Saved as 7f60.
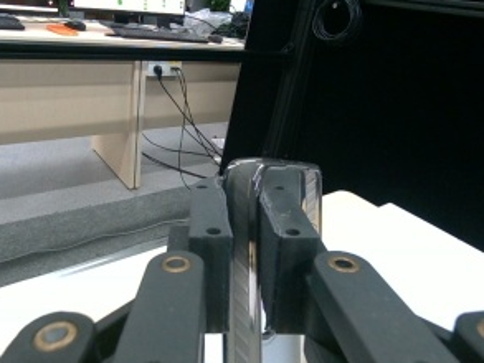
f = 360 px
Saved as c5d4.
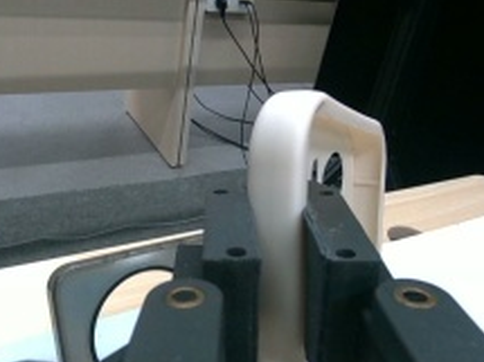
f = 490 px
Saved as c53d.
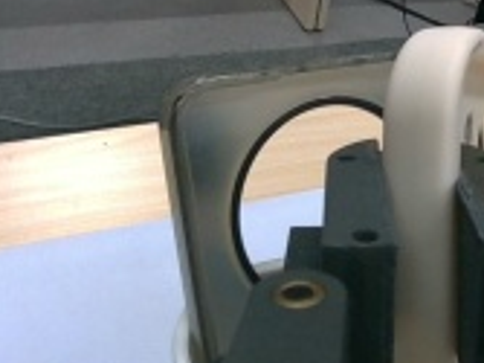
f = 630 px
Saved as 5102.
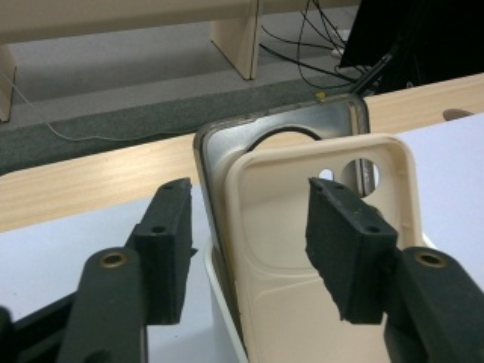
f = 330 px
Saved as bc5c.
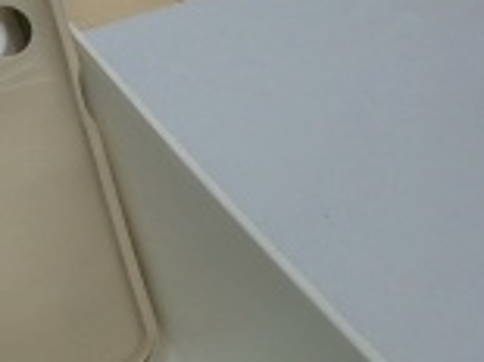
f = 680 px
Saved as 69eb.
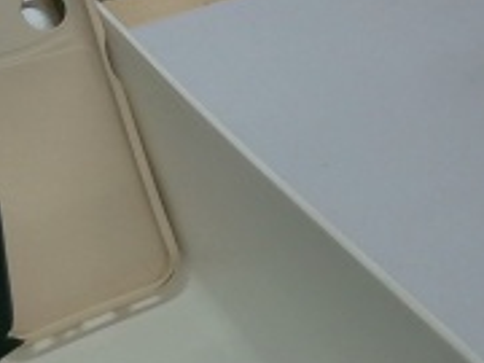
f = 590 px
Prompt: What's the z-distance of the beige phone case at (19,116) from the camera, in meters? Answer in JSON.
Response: {"answer_m": 0.237}

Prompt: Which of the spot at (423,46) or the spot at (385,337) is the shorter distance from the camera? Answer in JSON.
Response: {"answer": "spot at (385,337)"}

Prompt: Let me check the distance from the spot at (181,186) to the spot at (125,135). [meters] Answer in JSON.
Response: {"answer_m": 0.039}

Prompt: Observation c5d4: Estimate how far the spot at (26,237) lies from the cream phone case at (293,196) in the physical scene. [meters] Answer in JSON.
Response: {"answer_m": 1.472}

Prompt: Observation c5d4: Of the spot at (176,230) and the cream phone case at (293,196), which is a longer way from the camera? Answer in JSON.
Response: {"answer": "spot at (176,230)"}

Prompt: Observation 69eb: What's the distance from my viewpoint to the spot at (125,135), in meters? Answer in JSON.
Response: {"answer_m": 0.250}

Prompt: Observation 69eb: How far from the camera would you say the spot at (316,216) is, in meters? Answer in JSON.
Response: {"answer_m": 0.161}

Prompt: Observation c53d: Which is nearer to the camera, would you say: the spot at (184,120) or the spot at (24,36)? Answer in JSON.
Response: {"answer": "spot at (184,120)"}

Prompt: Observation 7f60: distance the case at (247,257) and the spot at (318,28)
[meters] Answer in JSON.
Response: {"answer_m": 1.374}

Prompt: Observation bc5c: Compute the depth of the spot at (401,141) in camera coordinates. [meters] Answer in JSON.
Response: {"answer_m": 0.366}

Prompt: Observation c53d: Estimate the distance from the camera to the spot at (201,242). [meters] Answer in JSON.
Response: {"answer_m": 0.138}

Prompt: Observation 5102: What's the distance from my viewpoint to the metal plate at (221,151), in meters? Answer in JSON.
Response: {"answer_m": 0.127}

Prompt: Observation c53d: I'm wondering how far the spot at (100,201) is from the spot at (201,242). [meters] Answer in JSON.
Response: {"answer_m": 0.210}

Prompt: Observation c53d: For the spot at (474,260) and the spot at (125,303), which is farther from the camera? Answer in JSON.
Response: {"answer": "spot at (125,303)"}

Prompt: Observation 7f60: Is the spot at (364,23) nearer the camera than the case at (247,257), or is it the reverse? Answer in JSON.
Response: {"answer": "case at (247,257)"}

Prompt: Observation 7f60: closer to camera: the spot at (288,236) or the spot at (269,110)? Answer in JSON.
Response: {"answer": "spot at (288,236)"}

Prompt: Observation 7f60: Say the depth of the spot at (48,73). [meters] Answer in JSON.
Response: {"answer_m": 1.332}

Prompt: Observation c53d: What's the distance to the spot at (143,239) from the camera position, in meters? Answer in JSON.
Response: {"answer_m": 0.293}

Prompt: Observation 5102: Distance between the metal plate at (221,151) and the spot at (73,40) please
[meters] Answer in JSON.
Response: {"answer_m": 2.303}

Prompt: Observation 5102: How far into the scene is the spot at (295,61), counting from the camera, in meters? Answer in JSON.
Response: {"answer_m": 1.927}

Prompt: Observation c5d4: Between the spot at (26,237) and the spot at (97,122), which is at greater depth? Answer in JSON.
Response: {"answer": "spot at (97,122)"}

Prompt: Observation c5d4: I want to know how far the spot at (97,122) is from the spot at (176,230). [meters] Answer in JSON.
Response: {"answer_m": 0.812}

